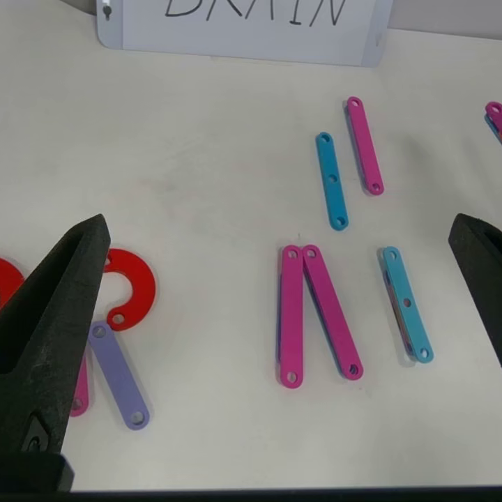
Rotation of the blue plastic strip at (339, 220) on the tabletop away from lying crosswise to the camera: 84 deg
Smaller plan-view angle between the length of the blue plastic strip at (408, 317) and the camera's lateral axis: 78 deg
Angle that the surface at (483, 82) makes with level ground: 0 deg
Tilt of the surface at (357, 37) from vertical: 39 deg
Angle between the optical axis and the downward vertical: 29 deg
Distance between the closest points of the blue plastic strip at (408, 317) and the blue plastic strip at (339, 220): 0.044 m
